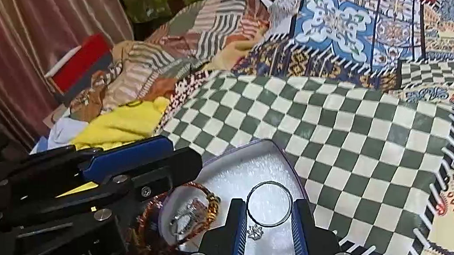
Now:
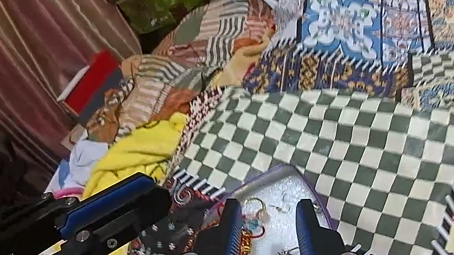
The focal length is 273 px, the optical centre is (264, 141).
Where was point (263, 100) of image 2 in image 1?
[249, 81]
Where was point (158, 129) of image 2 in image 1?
[141, 107]
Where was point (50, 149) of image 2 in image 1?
[31, 126]
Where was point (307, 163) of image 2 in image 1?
[287, 145]
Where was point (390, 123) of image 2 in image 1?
[375, 111]
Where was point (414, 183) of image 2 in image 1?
[397, 170]
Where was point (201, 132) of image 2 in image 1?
[183, 107]
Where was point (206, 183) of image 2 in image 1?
hidden
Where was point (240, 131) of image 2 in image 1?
[222, 108]
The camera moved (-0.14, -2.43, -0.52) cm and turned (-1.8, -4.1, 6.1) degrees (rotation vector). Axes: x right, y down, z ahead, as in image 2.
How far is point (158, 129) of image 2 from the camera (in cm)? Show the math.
Same point in image 1: (141, 107)
Lens distortion: too large to triangulate
Depth ≈ 40.0 cm
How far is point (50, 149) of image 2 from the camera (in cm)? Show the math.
Same point in image 1: (31, 126)
Lens distortion: too large to triangulate
Depth ≈ 121.9 cm
